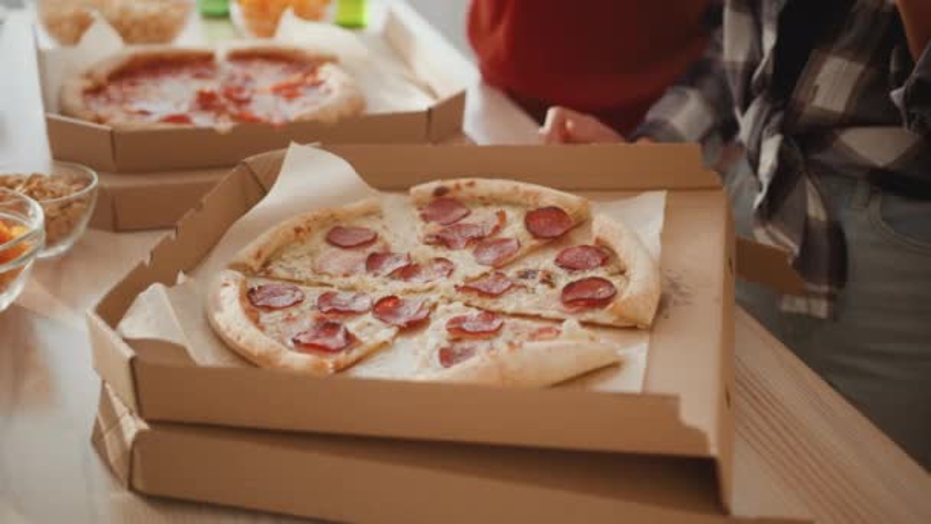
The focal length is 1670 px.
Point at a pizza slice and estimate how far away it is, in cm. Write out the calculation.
Position in the image: (576, 281)
Opposite edges: (447, 291), (659, 271)
Apparent size = sqrt((659 - 447)^2 + (291 - 271)^2) = 213 px
Actual size ≈ 14.8 cm
Depth = focal length * actual size / apparent size = 1670 * 14.8 / 213 = 116.0 cm
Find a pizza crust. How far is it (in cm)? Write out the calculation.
Position in the image: (533, 362)
Opposite edges: (415, 379), (616, 350)
Apparent size = sqrt((616 - 415)^2 + (379 - 350)^2) = 203 px
Actual size ≈ 12.4 cm
Depth = focal length * actual size / apparent size = 1670 * 12.4 / 203 = 102.0 cm
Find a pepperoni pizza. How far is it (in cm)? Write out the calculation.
Position in the image: (441, 287)
Opposite edges: (212, 296), (659, 278)
Apparent size = sqrt((659 - 212)^2 + (296 - 278)^2) = 447 px
Actual size ≈ 31.3 cm
Depth = focal length * actual size / apparent size = 1670 * 31.3 / 447 = 116.9 cm
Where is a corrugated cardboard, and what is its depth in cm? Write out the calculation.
Position in the image: (469, 408)
Opposite edges: (92, 339), (731, 311)
Apparent size = sqrt((731 - 92)^2 + (339 - 311)^2) = 640 px
Actual size ≈ 38.0 cm
Depth = focal length * actual size / apparent size = 1670 * 38.0 / 640 = 99.2 cm
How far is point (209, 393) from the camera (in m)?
0.974
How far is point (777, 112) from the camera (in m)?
1.385
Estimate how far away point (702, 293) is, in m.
1.130
